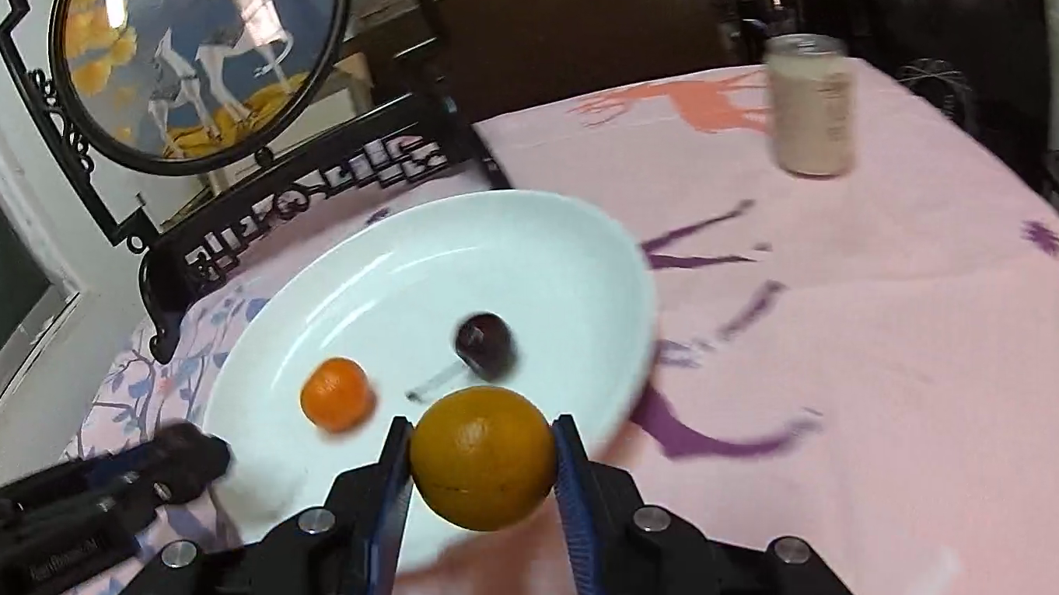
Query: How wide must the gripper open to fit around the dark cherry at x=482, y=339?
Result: 3.2 cm
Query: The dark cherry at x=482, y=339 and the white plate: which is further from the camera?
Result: the white plate
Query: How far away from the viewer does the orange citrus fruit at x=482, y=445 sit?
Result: 10.2 cm
